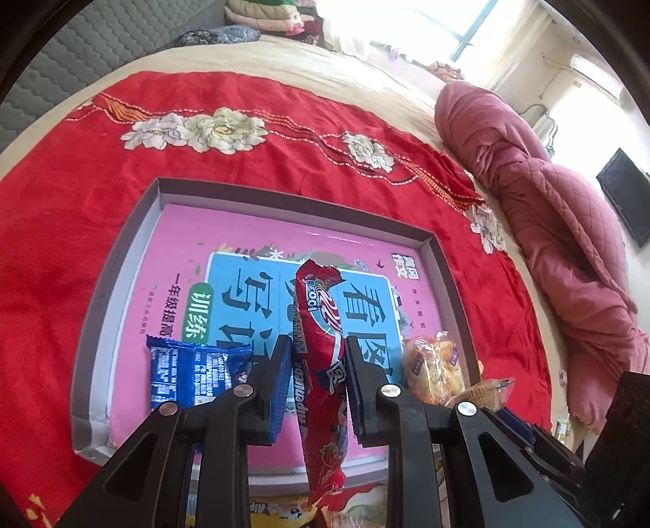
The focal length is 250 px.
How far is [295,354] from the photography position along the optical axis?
0.371ft

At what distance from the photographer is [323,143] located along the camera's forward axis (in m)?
0.326

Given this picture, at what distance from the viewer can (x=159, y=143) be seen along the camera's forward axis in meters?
0.232

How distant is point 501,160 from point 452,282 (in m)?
0.536

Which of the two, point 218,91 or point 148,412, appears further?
point 218,91

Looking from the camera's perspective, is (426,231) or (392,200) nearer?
(426,231)

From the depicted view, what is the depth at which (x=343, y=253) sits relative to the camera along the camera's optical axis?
24.3 centimetres

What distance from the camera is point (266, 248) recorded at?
8.47 inches

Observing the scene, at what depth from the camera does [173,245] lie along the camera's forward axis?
18.3 centimetres

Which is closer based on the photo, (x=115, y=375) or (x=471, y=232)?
(x=115, y=375)

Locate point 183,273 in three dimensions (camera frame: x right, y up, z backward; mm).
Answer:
(-106, 4, -175)

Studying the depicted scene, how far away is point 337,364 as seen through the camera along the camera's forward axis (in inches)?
4.11

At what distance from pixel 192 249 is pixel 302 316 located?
0.131 m

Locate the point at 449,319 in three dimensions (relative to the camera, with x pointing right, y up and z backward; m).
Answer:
(0.133, -0.043, -0.231)

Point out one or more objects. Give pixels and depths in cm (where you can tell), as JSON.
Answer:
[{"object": "pink quilt", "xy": [549, 228]}, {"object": "shallow grey box", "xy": [134, 228], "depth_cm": 15.8}, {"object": "long red snack packet", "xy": [321, 349], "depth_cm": 10.6}, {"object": "blue packet", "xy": [191, 372], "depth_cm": 12.2}, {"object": "orange snack bag", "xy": [433, 366], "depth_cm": 17.2}]

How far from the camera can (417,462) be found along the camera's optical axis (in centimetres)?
4.5

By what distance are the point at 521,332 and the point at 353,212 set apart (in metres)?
0.325

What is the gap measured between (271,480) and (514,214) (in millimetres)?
749
